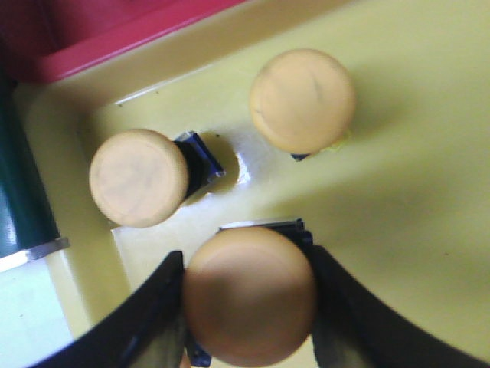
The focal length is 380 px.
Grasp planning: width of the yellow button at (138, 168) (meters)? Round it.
0.04
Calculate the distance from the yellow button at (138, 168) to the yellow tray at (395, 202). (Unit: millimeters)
138
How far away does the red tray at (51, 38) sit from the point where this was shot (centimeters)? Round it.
23
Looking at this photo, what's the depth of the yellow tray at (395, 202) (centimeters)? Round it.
20
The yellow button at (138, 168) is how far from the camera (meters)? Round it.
0.14
